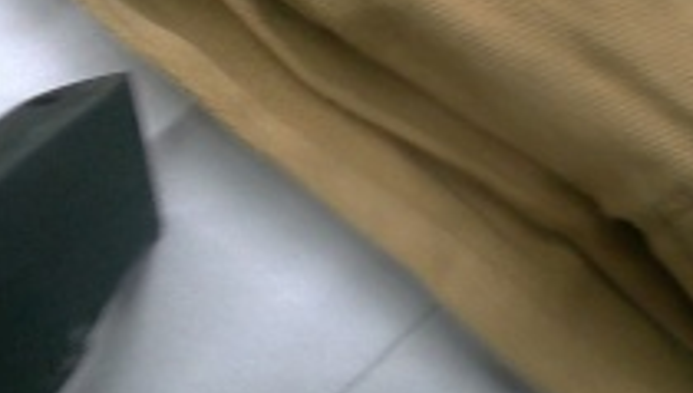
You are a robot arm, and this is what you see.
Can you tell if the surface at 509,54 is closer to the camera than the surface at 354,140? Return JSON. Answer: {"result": true}
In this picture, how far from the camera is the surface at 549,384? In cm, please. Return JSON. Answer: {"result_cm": 9.1}
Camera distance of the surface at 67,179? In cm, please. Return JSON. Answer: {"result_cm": 7.4}
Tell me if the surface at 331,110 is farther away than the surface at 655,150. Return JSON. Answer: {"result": true}
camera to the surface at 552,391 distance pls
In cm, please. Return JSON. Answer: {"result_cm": 9.1}
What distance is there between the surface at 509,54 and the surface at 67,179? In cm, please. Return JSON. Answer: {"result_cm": 4.6}
